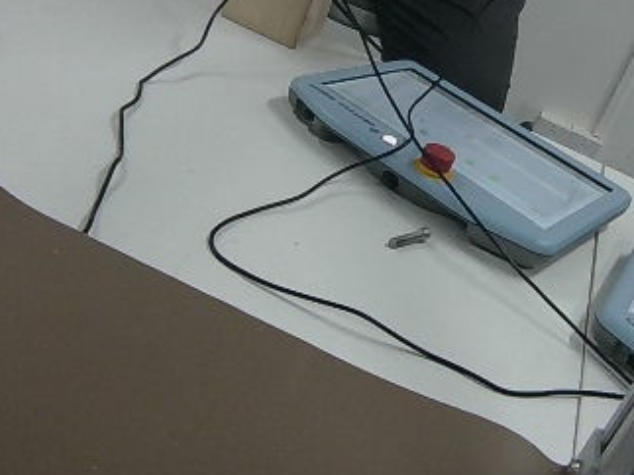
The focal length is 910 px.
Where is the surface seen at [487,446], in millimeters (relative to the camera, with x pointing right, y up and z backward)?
(72, -87, -384)

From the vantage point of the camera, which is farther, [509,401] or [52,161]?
[52,161]

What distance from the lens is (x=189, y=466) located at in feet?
1.090

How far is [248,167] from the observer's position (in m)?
0.752

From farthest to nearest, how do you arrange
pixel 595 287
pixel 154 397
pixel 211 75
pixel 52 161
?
pixel 211 75, pixel 595 287, pixel 52 161, pixel 154 397

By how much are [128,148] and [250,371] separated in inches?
14.78

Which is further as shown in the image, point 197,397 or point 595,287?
point 595,287

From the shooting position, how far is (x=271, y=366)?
1.277 ft

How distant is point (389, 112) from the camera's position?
0.865 meters

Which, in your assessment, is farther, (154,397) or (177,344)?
(177,344)

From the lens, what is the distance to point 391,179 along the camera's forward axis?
31.63 inches

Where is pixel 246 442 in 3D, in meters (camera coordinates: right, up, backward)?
(-0.026, -0.076, -0.350)

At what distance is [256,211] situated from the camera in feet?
2.299

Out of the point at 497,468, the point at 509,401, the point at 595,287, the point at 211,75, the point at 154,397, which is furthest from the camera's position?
the point at 211,75

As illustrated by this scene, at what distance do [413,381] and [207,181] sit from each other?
0.233 meters

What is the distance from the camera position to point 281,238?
68.2 centimetres

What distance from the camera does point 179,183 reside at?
698 millimetres

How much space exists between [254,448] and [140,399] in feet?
0.150

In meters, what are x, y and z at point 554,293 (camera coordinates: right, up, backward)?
(0.197, -0.047, -0.746)

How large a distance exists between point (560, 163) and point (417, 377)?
388 mm

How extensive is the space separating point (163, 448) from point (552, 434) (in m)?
0.334

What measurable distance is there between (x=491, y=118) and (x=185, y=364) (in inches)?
25.19

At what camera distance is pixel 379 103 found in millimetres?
875
